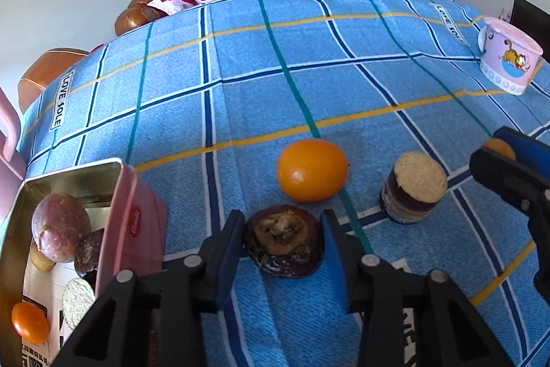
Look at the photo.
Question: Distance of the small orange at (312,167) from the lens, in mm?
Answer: Approximately 119mm

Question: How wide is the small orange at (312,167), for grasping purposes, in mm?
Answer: Approximately 39mm

